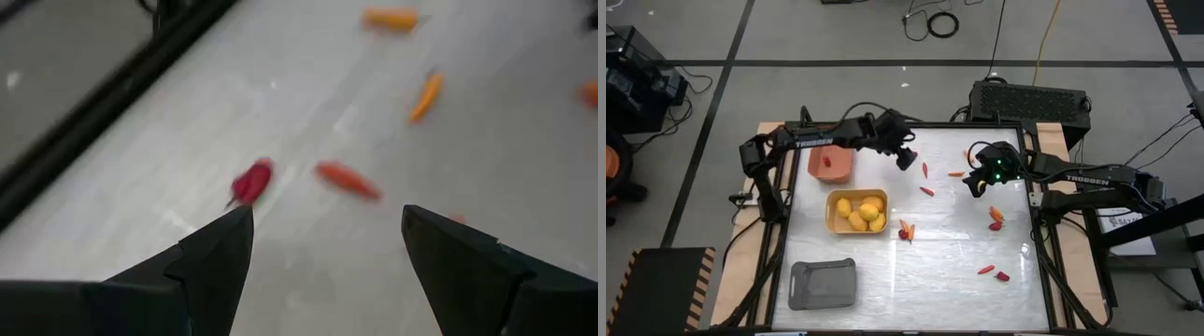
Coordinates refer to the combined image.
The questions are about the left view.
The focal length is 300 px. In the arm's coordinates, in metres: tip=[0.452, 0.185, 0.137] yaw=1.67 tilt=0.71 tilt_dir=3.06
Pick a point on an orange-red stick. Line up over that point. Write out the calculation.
Orange-red stick: at (347, 180)
Going straight down, the gripper lands at: (289, 254)
Gap right in the image ≈ 0.046 m
Gap up in the image ≈ 0.058 m
Image right, in the arm's axes = (cos(yaw), sin(yaw)) = (cos(1.67), sin(1.67)) = (-0.099, 0.995)
Image up, in the arm's axes = (-sin(yaw), cos(yaw)) = (-0.995, -0.099)
Move = gap right × image right + gap up × image up = 0.046 × (-0.099, 0.995) + 0.058 × (-0.995, -0.099) = (-0.062, 0.040) m
Target = tip + move = (0.452, 0.185) + (-0.062, 0.040) = (0.390, 0.225) m
Distance to move = √((-0.062)² + 0.040²) = 0.074 m
Lined up already (within 0.02 m)? 0.074 ≥ 0.02, so no
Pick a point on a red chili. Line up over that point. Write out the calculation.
Red chili: at (250, 182)
Going straight down, the gripper lands at: (289, 254)
Gap right in the image ≈ -0.032 m
Gap up in the image ≈ 0.051 m
Image right, in the arm's axes = (cos(yaw), sin(yaw)) = (cos(1.67), sin(1.67)) = (-0.099, 0.995)
Image up, in the arm's axes = (-sin(yaw), cos(yaw)) = (-0.995, -0.099)
Move = gap right × image right + gap up × image up = -0.032 × (-0.099, 0.995) + 0.051 × (-0.995, -0.099) = (-0.048, -0.037) m
Target = tip + move = (0.452, 0.185) + (-0.048, -0.037) = (0.404, 0.148) m
Distance to move = √((-0.048)² + (-0.037)²) = 0.061 m
Lined up already (within 0.02 m)? 0.061 ≥ 0.02, so no
